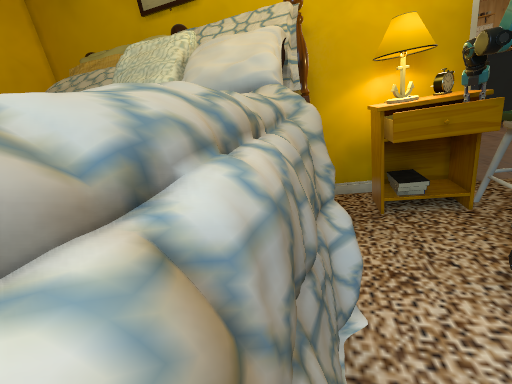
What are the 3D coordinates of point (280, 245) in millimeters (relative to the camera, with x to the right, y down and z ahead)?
(17, 37, 172)

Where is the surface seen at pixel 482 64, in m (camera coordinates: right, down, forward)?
(0.908, -0.511, 0.991)

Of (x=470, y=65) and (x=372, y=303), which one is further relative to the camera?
(x=470, y=65)

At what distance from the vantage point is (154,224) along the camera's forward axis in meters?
0.11

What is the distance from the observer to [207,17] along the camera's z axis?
63.88 inches

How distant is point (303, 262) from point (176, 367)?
20.3 cm

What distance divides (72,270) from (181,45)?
3.405ft

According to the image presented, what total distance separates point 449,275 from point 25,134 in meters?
1.20

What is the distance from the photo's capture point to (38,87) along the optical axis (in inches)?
75.33

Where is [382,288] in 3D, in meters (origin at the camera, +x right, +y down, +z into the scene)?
(0.467, 0.356, 0.912)

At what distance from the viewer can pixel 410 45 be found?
1129mm

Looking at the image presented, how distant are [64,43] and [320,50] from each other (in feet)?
6.35

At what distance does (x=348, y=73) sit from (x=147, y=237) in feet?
5.75

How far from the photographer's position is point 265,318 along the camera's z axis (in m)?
0.13

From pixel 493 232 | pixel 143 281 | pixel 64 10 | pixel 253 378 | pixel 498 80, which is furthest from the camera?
pixel 498 80

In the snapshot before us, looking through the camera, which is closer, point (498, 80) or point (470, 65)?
point (470, 65)

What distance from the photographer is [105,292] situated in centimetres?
6.4

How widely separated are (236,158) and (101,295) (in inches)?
5.26

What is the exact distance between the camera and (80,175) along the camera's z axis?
104 mm

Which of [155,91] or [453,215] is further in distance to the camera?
[453,215]

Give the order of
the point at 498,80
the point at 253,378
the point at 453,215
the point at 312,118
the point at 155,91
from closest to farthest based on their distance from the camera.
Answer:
the point at 253,378, the point at 155,91, the point at 312,118, the point at 453,215, the point at 498,80

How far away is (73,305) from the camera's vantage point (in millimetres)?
58

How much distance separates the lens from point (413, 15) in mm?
1146
